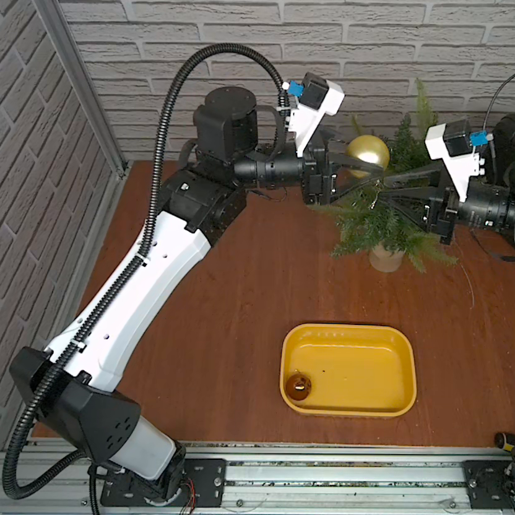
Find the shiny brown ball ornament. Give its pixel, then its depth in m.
(298, 386), 0.822 m
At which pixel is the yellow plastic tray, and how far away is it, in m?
(353, 371), 0.878 m
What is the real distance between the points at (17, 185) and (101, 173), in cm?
36.3
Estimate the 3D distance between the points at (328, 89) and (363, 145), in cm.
9.8
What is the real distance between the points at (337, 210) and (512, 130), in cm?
39.1
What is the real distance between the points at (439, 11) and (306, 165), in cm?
62.4
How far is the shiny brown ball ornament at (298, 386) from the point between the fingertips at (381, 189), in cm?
43.2
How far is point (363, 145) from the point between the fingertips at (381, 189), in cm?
6.5
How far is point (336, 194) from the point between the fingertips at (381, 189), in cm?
8.0
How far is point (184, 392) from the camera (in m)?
0.854
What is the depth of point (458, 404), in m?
0.848
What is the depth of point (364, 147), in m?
0.577
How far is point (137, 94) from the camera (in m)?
1.095
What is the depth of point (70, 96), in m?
1.027
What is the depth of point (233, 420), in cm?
82.6
